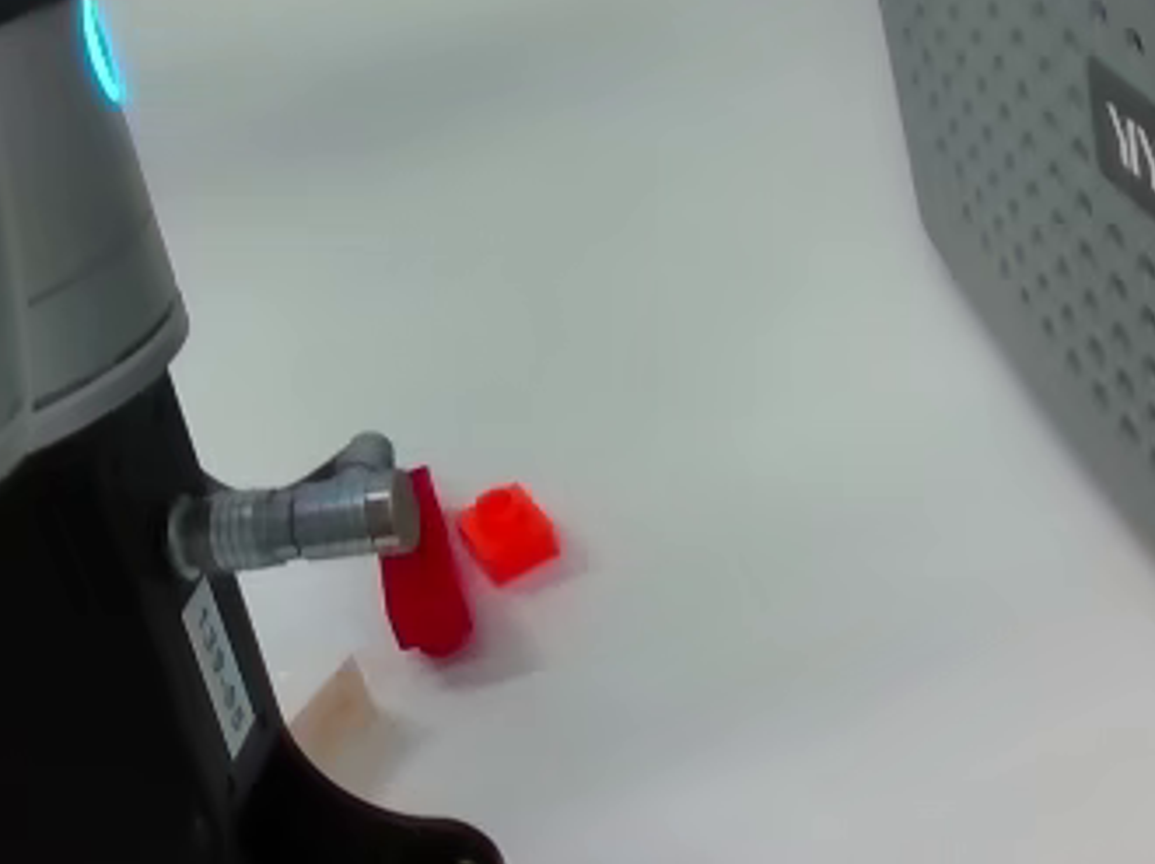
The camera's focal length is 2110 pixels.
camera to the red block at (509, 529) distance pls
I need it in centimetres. 43 centimetres.
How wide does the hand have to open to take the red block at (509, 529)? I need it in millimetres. 17 millimetres.
